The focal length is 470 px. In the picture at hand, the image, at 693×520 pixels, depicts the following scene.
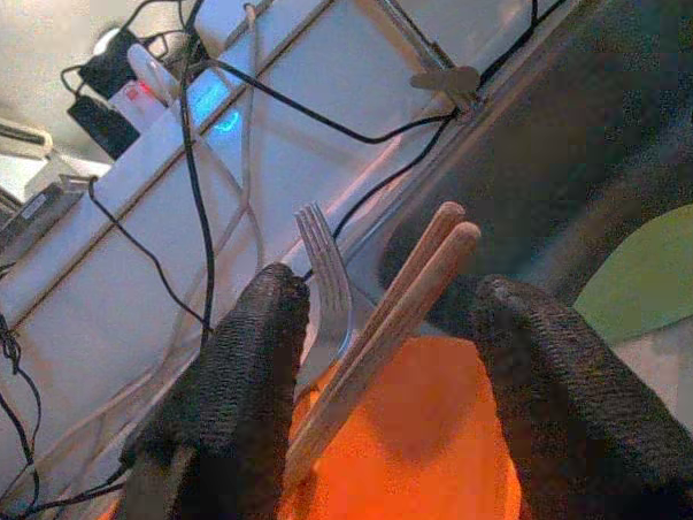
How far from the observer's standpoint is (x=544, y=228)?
50.3cm

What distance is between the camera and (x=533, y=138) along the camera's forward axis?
0.50 metres

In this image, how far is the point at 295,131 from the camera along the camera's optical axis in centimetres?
52.4

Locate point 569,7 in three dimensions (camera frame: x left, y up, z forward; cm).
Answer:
(-26.4, 30.0, 54.1)

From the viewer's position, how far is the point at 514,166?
496 mm

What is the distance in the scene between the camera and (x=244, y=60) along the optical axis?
494mm

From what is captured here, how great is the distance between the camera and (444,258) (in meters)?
0.10

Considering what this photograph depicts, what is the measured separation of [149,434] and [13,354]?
491mm

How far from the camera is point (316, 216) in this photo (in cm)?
19.8

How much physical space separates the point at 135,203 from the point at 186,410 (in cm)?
49.0

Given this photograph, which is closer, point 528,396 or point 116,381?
point 528,396

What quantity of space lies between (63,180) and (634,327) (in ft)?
1.73

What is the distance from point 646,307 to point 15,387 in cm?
62.8

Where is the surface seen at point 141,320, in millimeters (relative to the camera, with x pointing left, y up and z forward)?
(229, -67, 519)

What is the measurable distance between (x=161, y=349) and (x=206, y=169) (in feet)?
0.69

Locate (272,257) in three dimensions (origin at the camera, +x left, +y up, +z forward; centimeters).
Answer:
(8.8, 0.3, 55.2)

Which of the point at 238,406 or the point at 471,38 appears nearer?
the point at 238,406

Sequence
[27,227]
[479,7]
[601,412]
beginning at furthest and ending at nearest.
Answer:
1. [479,7]
2. [27,227]
3. [601,412]

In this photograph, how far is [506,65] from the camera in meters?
0.56

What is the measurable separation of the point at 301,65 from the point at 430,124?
164mm

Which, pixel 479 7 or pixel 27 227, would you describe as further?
pixel 479 7

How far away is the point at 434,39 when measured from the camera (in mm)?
559

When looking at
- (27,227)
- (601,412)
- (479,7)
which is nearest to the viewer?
(601,412)
